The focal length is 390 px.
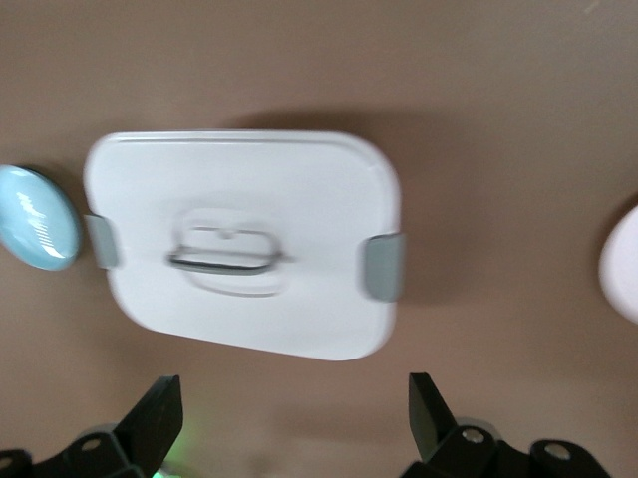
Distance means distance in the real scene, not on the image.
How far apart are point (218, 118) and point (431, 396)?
46.8 cm

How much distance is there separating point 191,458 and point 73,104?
72.4 cm

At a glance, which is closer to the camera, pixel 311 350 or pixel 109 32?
pixel 311 350

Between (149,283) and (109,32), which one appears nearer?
(149,283)

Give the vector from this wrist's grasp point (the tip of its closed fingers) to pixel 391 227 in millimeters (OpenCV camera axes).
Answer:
(72, -71, 173)

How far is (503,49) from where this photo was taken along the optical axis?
0.393 m

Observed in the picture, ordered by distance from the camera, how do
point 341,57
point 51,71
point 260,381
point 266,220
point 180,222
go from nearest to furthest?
point 266,220
point 180,222
point 341,57
point 51,71
point 260,381

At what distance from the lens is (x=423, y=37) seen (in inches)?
16.10

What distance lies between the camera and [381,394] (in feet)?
2.001

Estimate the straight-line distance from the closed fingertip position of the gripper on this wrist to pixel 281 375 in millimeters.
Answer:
522

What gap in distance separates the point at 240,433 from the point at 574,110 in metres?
0.746

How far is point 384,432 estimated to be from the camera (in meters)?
0.639

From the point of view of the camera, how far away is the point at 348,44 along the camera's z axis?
43.2cm

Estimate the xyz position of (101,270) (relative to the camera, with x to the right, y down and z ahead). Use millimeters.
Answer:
(-391, 53, 681)

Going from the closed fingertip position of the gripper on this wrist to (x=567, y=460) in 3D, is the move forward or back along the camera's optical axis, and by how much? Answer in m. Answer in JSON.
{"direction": "back", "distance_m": 0.073}

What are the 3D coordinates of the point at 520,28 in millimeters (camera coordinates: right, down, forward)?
(200, -213, 383)

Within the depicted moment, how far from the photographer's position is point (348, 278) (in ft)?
1.200

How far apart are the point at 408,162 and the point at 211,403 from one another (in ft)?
1.901

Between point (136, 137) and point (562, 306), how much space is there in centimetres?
52.7

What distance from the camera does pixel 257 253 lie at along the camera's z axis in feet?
1.264

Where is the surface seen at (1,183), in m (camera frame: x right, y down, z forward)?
(-0.553, -0.099, 0.661)

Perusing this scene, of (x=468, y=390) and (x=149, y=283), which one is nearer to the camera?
(x=149, y=283)

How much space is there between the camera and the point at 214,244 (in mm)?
396

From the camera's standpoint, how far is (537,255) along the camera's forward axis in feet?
1.515

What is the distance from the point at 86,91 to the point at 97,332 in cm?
45.4

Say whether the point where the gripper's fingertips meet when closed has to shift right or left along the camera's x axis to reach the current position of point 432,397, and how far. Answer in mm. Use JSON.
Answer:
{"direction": "right", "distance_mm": 47}

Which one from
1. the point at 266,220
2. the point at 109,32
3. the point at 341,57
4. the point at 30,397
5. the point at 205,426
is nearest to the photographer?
the point at 266,220
